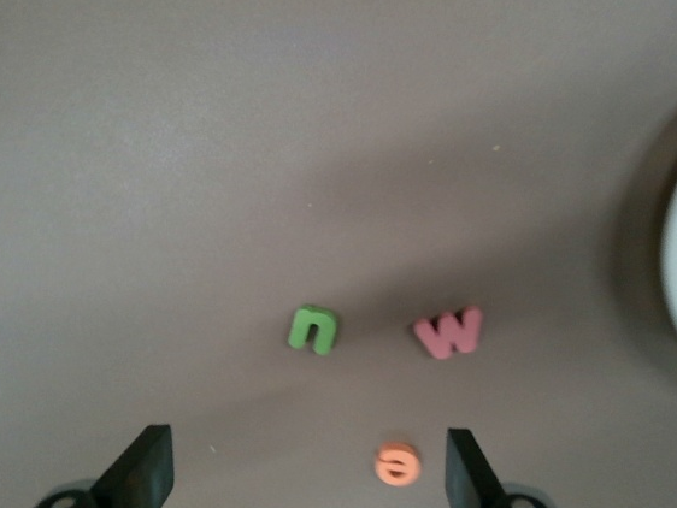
estimated depth of point (593, 472)	282 millimeters
more remote of point (34, 17) and point (64, 479)	Point (64, 479)
point (243, 182) depth from viewpoint	247 millimeters
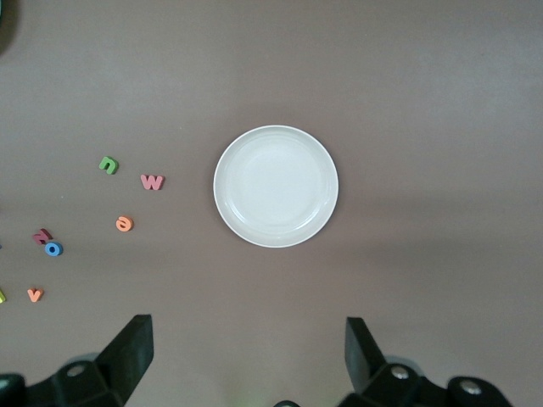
estimated depth of point (184, 352)	625 millimeters
more remote of point (260, 154) and point (399, 365)	Point (260, 154)
point (427, 114) depth from viewpoint	518 millimeters
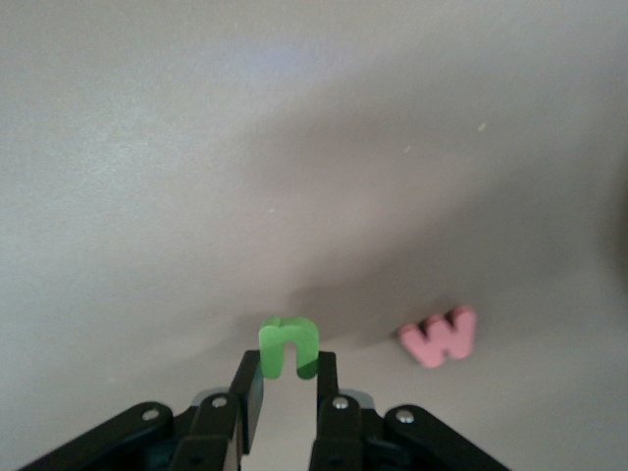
estimated depth of point (571, 262)	183 millimeters
more remote of point (172, 133) and point (87, 340)	Point (87, 340)
point (290, 130) depth from viewpoint	167 millimeters
